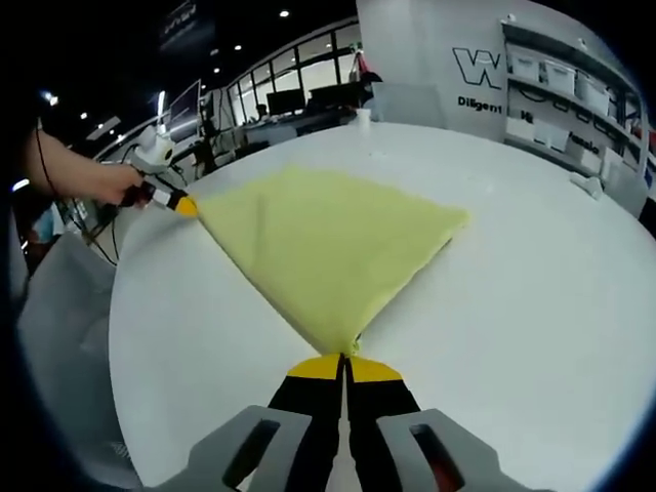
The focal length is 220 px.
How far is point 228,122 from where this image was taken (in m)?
5.082

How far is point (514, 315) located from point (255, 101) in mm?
6642

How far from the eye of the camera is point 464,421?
0.266 ft

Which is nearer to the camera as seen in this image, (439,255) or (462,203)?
(439,255)

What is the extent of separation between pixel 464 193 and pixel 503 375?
0.263 m

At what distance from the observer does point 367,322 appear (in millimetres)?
140

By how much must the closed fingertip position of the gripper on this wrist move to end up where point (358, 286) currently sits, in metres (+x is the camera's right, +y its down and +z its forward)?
(0.003, -0.033, 0.034)

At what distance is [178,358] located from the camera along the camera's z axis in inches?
5.14

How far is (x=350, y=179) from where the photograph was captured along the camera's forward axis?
0.322 metres

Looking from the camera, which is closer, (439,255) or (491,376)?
(491,376)

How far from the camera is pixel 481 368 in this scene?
0.104 m

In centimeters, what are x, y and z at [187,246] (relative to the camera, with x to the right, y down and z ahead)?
(-22.3, -1.5, 26.1)

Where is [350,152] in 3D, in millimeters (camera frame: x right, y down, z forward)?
(26, -255, 488)

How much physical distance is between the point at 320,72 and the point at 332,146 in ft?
13.094

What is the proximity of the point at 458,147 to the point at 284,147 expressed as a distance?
1.872ft

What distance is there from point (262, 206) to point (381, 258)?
7.64 inches

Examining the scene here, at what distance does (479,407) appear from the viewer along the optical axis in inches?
3.35

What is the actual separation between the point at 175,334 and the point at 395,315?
0.193m

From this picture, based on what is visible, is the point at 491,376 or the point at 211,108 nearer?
the point at 491,376

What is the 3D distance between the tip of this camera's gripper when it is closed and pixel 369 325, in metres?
0.021

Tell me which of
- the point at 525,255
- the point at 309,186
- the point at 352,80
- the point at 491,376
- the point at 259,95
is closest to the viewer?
the point at 491,376

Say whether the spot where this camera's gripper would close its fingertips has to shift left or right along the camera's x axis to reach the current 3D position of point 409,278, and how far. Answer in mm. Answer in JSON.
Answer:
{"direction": "right", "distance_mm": 44}

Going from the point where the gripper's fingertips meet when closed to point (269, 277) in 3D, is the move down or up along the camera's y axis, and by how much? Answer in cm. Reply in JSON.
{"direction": "up", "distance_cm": 3.7}

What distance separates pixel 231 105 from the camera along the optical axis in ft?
15.942

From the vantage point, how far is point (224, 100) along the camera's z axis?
184.15 inches

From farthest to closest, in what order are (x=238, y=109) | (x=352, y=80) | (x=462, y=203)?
1. (x=238, y=109)
2. (x=352, y=80)
3. (x=462, y=203)

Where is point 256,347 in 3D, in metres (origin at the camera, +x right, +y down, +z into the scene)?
(-0.059, 0.066, 0.139)
